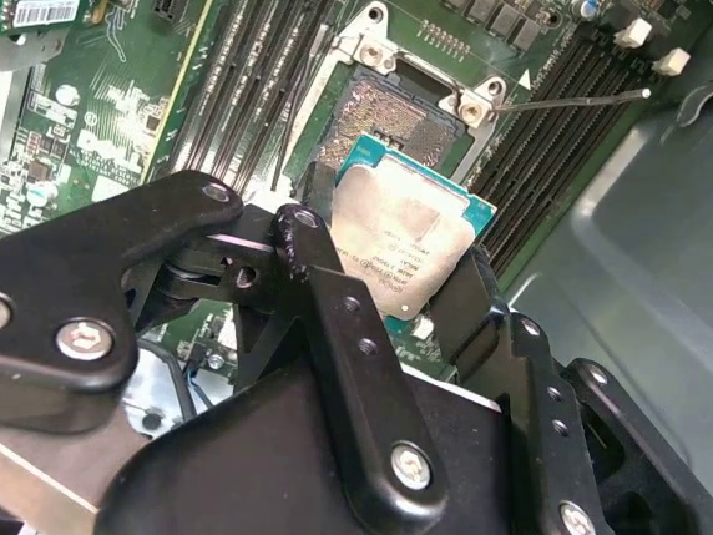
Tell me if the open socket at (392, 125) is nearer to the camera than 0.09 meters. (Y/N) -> N
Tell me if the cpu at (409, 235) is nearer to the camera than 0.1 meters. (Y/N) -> N
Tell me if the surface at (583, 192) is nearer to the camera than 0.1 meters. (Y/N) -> N
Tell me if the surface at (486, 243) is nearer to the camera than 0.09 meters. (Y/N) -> N
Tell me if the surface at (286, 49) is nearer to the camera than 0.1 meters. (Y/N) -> N
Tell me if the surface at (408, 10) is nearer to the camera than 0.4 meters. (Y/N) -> Y
